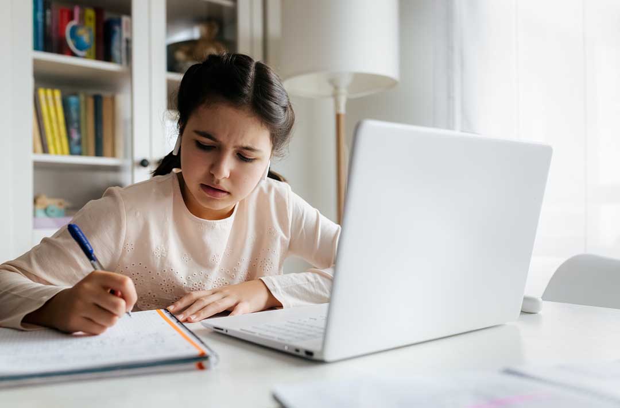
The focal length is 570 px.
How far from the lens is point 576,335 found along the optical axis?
70cm

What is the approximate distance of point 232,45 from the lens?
2617mm

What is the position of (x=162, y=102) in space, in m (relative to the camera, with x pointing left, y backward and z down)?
(0.62, -2.37, -0.43)

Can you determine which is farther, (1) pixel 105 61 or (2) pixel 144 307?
(1) pixel 105 61

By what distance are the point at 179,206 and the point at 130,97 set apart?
133 centimetres

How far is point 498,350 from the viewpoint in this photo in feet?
2.04

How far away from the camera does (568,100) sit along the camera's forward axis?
6.18 feet

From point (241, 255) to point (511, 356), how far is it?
0.72 meters

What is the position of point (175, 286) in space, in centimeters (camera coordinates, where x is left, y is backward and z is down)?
(27, -112, 16)

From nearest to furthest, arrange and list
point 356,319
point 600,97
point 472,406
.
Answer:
point 472,406, point 356,319, point 600,97

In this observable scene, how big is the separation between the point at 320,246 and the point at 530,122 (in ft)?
3.63

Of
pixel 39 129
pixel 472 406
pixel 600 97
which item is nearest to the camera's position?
pixel 472 406

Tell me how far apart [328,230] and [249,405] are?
867mm

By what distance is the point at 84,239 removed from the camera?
0.70 m

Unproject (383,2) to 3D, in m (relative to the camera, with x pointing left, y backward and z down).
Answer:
(-0.28, -2.17, -0.77)

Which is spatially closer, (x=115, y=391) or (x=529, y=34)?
(x=115, y=391)

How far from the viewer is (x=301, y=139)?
2.79 meters

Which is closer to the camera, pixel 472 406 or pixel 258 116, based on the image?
pixel 472 406

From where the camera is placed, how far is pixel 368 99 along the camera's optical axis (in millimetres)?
2744

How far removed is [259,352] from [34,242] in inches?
69.9

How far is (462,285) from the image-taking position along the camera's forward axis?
25.6 inches

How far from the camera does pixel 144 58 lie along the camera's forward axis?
2338mm

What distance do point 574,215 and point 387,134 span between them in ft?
5.18
